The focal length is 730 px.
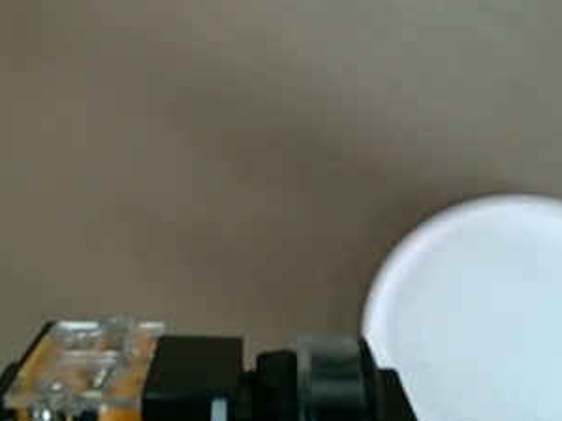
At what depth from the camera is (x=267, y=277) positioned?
48.9 centimetres

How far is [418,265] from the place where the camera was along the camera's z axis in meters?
0.468

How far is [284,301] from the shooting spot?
491 mm

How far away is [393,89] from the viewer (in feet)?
1.479

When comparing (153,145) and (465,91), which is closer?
(465,91)

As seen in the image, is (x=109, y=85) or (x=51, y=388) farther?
(x=109, y=85)

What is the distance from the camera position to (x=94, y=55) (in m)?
0.473

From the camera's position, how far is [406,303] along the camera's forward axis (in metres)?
0.475

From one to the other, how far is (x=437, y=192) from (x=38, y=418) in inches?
14.39

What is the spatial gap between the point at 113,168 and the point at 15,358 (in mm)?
161

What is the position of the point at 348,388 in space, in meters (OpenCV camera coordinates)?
(0.012, 0.031, 0.133)

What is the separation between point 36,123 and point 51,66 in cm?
4.1

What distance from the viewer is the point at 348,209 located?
1.546 feet

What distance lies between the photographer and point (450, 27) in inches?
17.23

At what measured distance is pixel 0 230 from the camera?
1.676 ft

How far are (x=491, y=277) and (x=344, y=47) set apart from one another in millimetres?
170

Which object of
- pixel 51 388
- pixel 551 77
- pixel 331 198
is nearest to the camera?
pixel 51 388

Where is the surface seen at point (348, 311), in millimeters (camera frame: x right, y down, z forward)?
(44, 64, 486)

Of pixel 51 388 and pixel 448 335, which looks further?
pixel 448 335

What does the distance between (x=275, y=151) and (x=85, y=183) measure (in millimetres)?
134

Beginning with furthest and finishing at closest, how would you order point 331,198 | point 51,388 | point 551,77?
point 331,198 → point 551,77 → point 51,388

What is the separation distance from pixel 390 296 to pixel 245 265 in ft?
0.315

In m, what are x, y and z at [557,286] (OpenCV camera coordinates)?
(0.170, 0.046, 0.459)
